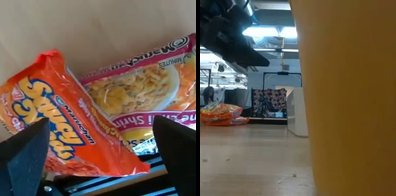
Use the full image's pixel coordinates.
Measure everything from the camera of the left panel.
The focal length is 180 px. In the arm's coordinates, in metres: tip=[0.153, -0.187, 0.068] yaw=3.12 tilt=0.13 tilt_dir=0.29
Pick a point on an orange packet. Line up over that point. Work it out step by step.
Orange packet: at (55, 130)
Going straight down, the gripper lands at: (102, 95)
Offset right in the image ≈ -0.038 m
Offset up in the image ≈ -0.027 m
Image right, in the arm's axes = (cos(yaw), sin(yaw)) = (cos(3.12), sin(3.12)) = (-1.000, 0.022)
Image up, in the arm's axes = (-sin(yaw), cos(yaw)) = (-0.022, -1.000)
Move = offset right × image right + offset up × image up = -0.038 × (-1.000, 0.022) + (-0.027) × (-0.022, -1.000) = (0.039, 0.026) m
New position = tip + move = (0.153, -0.187) + (0.039, 0.026) = (0.192, -0.161) m
Length of the move = √(0.039² + 0.026²) = 0.047 m
Already lined up (within 0.02 m)? 0.047 ≥ 0.02, so no
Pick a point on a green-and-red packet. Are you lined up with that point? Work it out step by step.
Green-and-red packet: at (153, 93)
Going straight down, the gripper lands at: (102, 95)
Offset right in the image ≈ 0.042 m
Offset up in the image ≈ 0.007 m
Image right, in the arm's axes = (cos(yaw), sin(yaw)) = (cos(3.12), sin(3.12)) = (-1.000, 0.022)
Image up, in the arm's axes = (-sin(yaw), cos(yaw)) = (-0.022, -1.000)
Move = offset right × image right + offset up × image up = 0.042 × (-1.000, 0.022) + 0.007 × (-0.022, -1.000) = (-0.042, -0.006) m
New position = tip + move = (0.153, -0.187) + (-0.042, -0.006) = (0.111, -0.193) m
Length of the move = √((-0.042)² + (-0.006)²) = 0.042 m
Lined up (within 0.02 m)? 0.042 ≥ 0.02, so no
